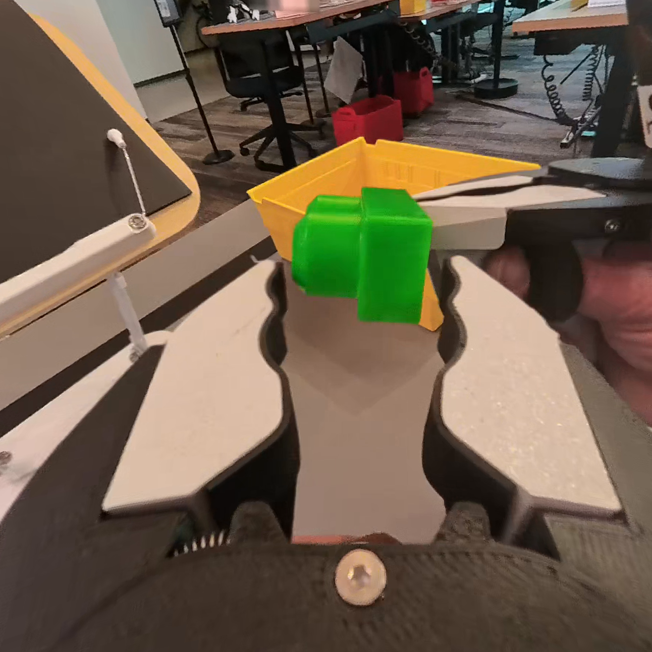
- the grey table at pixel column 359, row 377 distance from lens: 0.389 m.
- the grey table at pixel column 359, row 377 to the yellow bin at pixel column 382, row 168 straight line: 0.355 m.
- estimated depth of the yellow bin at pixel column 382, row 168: 0.590 m.
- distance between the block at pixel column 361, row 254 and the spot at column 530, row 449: 0.077 m.
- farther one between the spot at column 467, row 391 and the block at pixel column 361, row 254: The block at pixel column 361, row 254.
